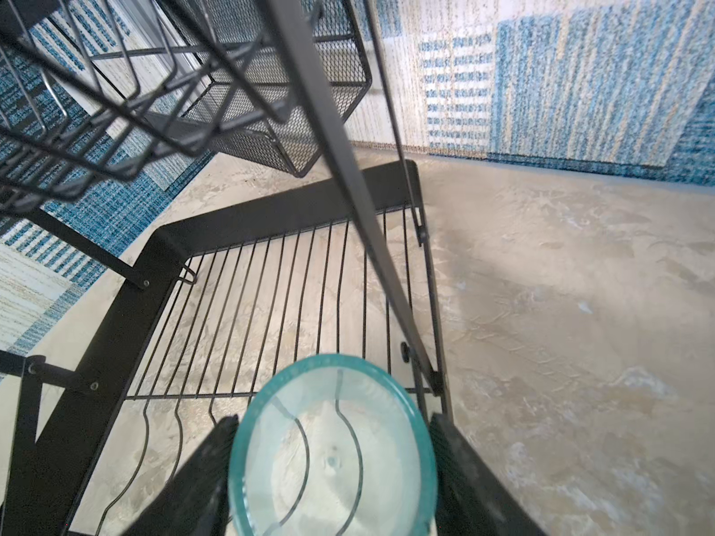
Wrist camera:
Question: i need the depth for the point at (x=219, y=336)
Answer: The depth is 29.4 centimeters.

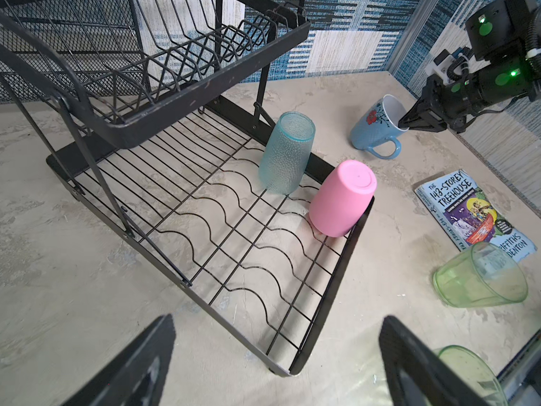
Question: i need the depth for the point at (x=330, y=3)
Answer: The depth is 56.8 centimeters.

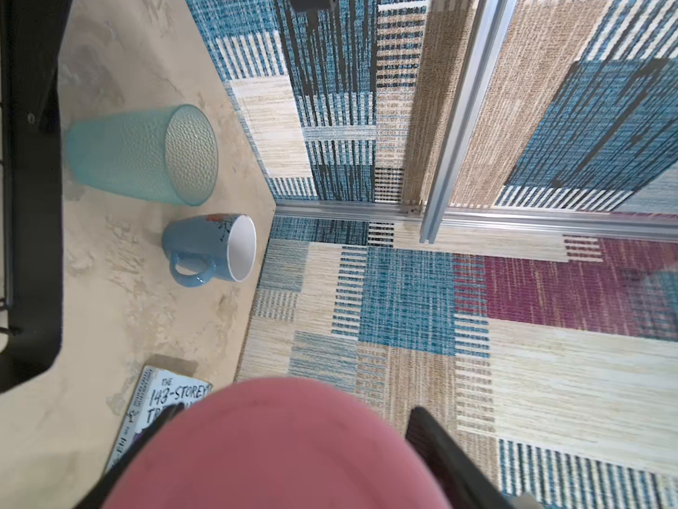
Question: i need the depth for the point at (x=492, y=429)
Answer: The depth is 60.8 centimeters.

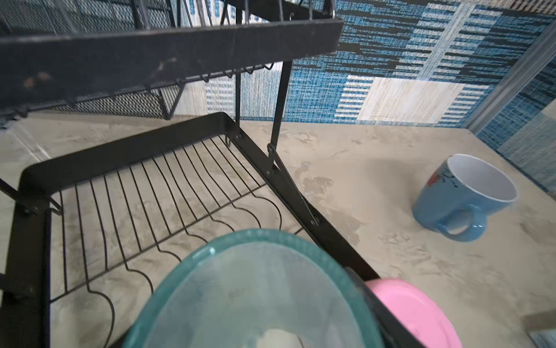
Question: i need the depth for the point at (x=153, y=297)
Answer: The depth is 7.3 centimeters.

